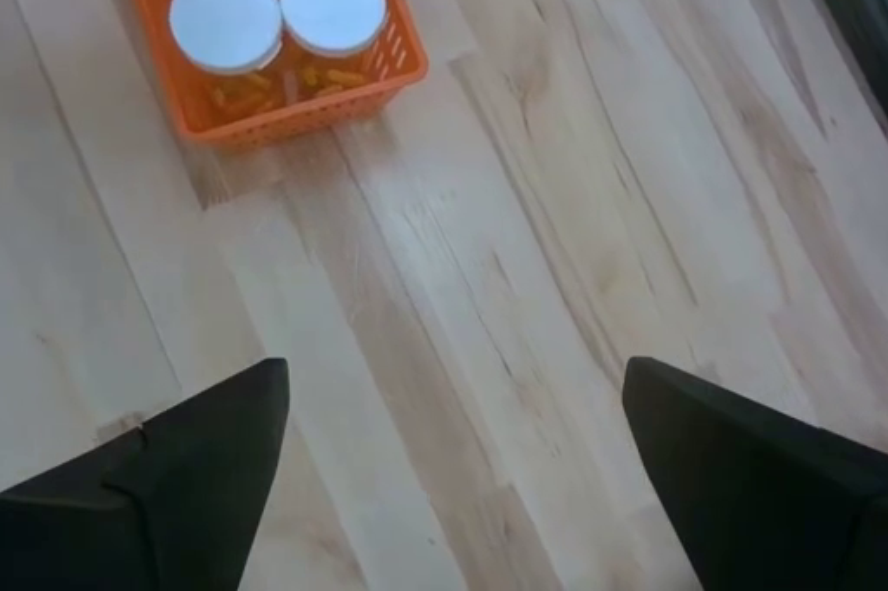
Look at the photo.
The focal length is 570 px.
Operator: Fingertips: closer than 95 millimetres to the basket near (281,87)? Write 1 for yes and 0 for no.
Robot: 0
